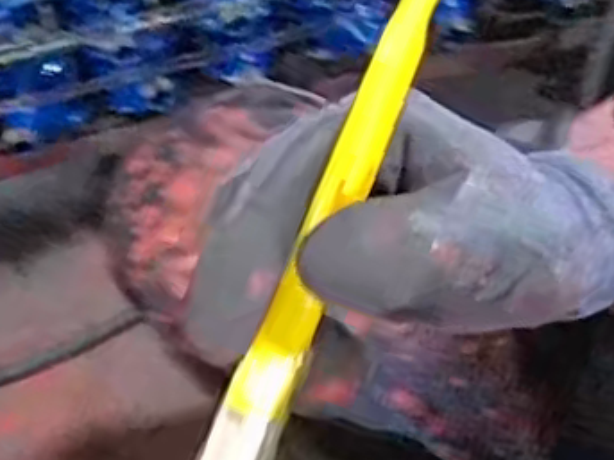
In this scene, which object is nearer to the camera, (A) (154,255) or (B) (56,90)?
(A) (154,255)

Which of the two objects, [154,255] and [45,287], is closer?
[154,255]

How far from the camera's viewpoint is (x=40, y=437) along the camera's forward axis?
2.890ft

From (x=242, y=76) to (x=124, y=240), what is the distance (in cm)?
38.0

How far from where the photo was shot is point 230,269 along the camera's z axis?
240 millimetres

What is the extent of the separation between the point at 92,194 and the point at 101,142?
0.366ft

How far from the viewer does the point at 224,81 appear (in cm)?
84.8

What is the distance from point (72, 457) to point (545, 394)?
50.6cm

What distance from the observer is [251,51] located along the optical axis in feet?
2.680

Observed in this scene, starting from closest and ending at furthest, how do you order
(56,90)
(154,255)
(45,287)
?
(154,255) < (56,90) < (45,287)

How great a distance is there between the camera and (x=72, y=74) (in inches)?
31.31

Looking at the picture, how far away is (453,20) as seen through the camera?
82.0 cm

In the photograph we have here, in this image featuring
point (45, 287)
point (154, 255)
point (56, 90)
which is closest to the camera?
point (154, 255)

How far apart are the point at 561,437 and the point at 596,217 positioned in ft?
0.742

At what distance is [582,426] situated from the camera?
0.504m

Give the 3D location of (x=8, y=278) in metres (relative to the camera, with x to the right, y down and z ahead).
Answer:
(-0.273, 0.045, 0.942)

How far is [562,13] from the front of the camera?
2.776 feet

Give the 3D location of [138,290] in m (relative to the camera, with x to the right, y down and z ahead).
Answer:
(-0.082, 0.030, 0.498)

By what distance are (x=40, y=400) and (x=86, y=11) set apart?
357mm

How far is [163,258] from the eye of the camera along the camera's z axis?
480 millimetres

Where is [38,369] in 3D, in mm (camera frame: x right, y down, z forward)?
(-237, 124, 906)

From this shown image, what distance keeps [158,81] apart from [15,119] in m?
0.114
